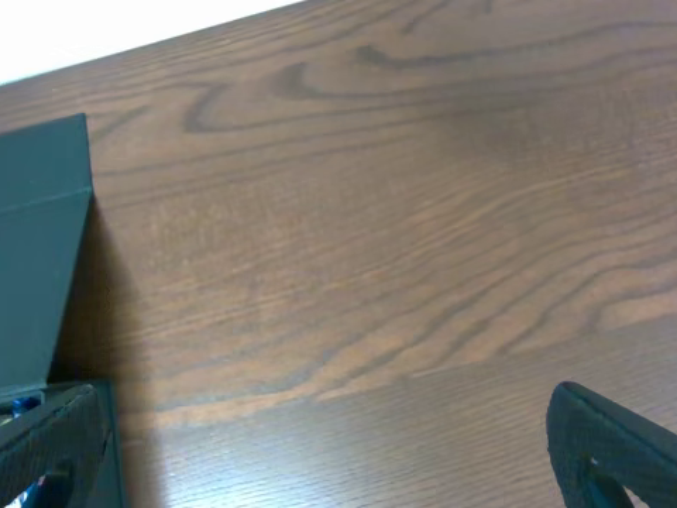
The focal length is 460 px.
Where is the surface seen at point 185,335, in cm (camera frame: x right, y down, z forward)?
(-12.6, 6.7, 37.0)

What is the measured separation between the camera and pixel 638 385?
34.6 cm

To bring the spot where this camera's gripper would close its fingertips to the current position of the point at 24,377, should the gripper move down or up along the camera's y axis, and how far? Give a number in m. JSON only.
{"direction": "down", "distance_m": 0.047}

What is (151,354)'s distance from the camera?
0.368 metres

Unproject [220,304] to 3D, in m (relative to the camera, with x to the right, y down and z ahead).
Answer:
(-0.097, 0.041, 0.374)

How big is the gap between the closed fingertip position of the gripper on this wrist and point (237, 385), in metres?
0.285

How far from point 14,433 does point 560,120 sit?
0.423 meters

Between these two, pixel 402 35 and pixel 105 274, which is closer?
pixel 105 274

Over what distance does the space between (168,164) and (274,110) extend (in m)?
0.106

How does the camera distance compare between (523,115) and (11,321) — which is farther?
(523,115)

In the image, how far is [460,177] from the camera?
1.264 ft

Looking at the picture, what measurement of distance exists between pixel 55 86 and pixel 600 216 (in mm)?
500

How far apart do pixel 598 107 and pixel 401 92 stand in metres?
0.165

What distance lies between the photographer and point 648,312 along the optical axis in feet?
1.168

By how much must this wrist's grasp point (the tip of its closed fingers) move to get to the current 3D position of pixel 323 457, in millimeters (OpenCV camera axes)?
(-7, 120, 252)

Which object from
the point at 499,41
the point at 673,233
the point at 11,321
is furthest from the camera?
the point at 499,41

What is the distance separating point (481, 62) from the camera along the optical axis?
0.405 m

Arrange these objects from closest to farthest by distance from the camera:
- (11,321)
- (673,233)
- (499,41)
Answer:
(11,321) < (673,233) < (499,41)

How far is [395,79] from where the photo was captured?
0.406 m

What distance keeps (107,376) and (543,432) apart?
1.125ft

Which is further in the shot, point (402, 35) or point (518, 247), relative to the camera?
point (402, 35)

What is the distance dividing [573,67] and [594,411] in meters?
0.403

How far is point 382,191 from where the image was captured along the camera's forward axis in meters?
0.386

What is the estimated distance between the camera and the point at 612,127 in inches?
15.23

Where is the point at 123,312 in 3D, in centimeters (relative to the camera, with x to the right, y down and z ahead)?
(-18.1, 4.9, 37.6)

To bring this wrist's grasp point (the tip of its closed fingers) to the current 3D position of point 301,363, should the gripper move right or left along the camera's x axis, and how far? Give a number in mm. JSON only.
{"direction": "left", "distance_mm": 26}

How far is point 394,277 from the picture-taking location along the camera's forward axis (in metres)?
0.371
